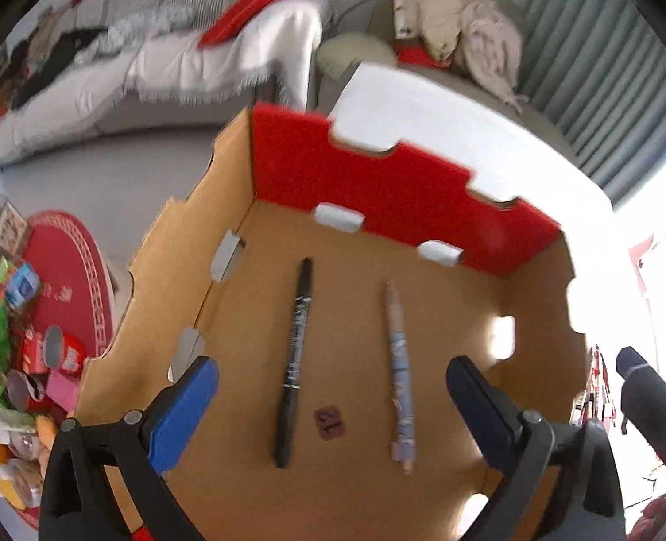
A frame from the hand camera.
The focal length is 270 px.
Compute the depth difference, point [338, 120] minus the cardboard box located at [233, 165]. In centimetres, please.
by 14.0 cm
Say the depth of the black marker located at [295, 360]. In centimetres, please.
Close to 16.4 cm.
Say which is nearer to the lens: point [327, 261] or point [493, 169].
Should be point [327, 261].
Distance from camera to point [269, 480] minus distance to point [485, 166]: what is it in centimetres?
Depth difference is -18.8 cm.
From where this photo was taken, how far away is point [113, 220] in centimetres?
I'd say 71.1 cm.
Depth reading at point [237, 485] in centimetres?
About 12.6 cm from the camera.
